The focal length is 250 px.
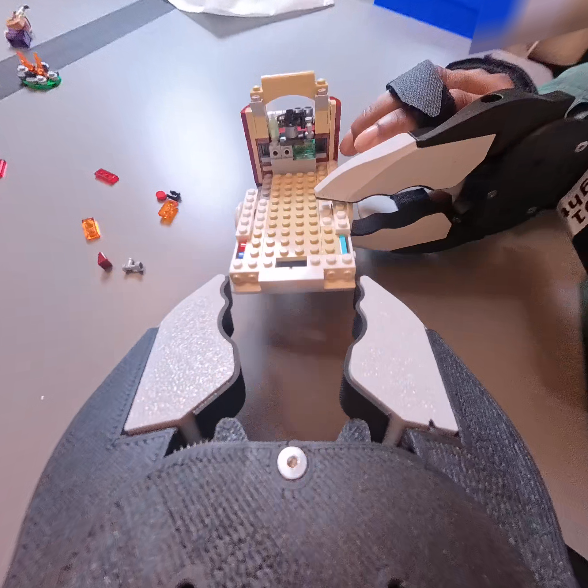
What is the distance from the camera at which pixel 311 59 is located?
0.340 m

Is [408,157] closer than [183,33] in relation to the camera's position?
Yes

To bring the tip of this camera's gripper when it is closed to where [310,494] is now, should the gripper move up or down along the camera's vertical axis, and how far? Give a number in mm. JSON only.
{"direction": "down", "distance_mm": 46}

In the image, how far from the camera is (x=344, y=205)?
14.6 cm

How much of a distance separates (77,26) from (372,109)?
1.303ft

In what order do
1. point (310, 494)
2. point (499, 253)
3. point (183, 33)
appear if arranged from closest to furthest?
1. point (310, 494)
2. point (499, 253)
3. point (183, 33)

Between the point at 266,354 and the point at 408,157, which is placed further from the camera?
the point at 266,354

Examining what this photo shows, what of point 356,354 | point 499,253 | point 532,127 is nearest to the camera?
point 356,354

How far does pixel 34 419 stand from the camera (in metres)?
0.130

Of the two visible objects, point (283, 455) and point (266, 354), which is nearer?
point (283, 455)

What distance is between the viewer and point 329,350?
16.8 cm

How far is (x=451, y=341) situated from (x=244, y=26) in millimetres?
489

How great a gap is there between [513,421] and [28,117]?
0.457m

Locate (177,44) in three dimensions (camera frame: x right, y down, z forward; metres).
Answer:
(-0.146, -0.311, 0.308)

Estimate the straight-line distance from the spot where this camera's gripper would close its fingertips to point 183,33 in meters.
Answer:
0.403

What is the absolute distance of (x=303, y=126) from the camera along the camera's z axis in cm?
15.3

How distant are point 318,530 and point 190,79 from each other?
1.279 feet

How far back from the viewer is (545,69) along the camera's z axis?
17.43 inches

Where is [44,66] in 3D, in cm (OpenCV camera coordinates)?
(-24.3, -22.2, 24.1)

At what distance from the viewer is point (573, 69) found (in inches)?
7.14

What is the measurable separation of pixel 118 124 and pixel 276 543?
32.3 centimetres

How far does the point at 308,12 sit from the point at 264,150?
0.441 m

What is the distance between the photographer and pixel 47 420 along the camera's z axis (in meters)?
0.131

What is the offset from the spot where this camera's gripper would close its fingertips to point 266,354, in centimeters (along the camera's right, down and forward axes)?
(-1.8, 4.9, 1.7)

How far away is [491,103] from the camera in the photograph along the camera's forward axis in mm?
115

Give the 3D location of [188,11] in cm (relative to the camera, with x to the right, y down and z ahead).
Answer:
(-14.5, -38.9, 33.9)

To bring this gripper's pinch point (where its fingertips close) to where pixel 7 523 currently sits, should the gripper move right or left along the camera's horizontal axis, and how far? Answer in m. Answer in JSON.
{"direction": "left", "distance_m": 0.130}
